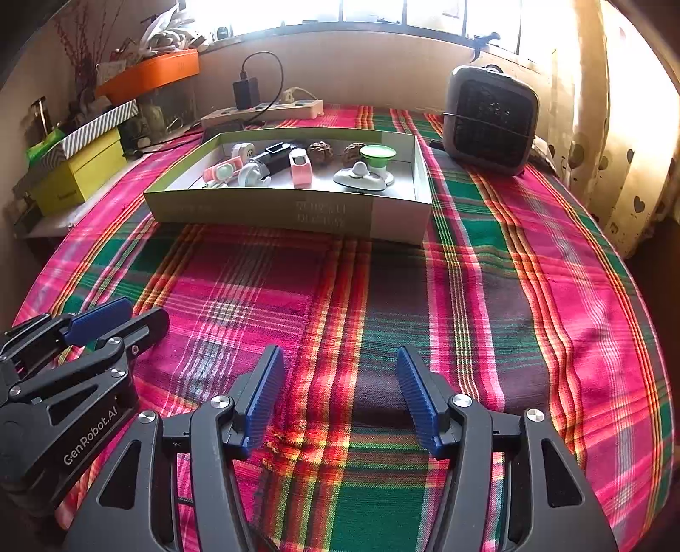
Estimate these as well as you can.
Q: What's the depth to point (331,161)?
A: approx. 25 centimetres
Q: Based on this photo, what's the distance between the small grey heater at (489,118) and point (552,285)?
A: approx. 20 centimetres
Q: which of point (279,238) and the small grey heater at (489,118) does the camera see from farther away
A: the small grey heater at (489,118)
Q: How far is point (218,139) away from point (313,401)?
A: approx. 32 centimetres
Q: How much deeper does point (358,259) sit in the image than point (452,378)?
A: approx. 5 centimetres
